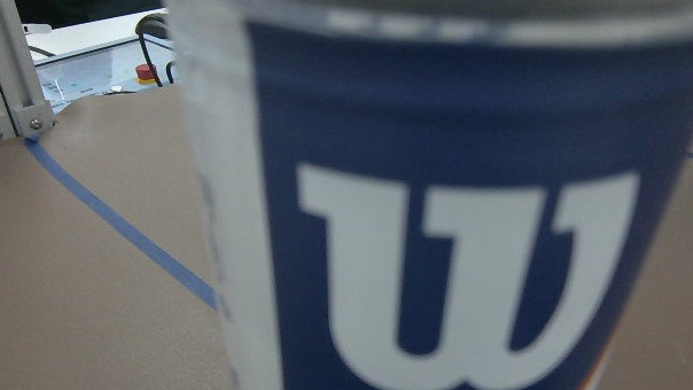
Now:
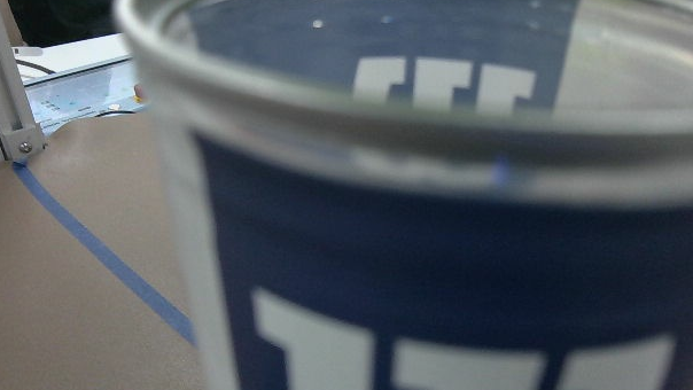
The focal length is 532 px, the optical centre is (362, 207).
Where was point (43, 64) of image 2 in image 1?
[42, 47]
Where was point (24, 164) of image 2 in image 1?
[36, 140]
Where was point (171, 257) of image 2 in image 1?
[185, 226]
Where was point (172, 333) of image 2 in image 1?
[191, 295]
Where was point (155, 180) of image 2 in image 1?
[165, 155]
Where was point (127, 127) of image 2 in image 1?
[135, 105]
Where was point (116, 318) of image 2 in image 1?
[135, 282]
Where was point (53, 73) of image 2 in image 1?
[53, 56]
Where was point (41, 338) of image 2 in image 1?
[64, 302]
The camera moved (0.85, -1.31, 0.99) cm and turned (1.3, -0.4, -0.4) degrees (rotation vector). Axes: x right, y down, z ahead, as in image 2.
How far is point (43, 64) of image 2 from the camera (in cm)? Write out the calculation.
In image 1: (42, 47)
Lens distortion: small
With the camera's turn undone = (42, 47) rotated by (-1.3, 0.4, 0.4) degrees = (50, 59)
Parallax in x = 50 - 43 = 7 px, too small to triangulate
Estimated depth ≈ 94.6 cm
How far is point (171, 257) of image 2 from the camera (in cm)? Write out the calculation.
In image 1: (185, 226)
Lens distortion: small
With the camera's turn undone = (185, 226) rotated by (-1.3, 0.4, 0.4) degrees = (189, 237)
Parallax in y = 237 - 257 = -20 px
Pixels from centre = 237 - 207 = 30 px
Depth = (focal length * move down - pixels from centre * move ahead) / parallax = (532 * (-1.31) - 30 * 0.99) / (-20) = (-696.92 - 29.7) / (-20) = -726.62 / (-20) = 36.3 cm
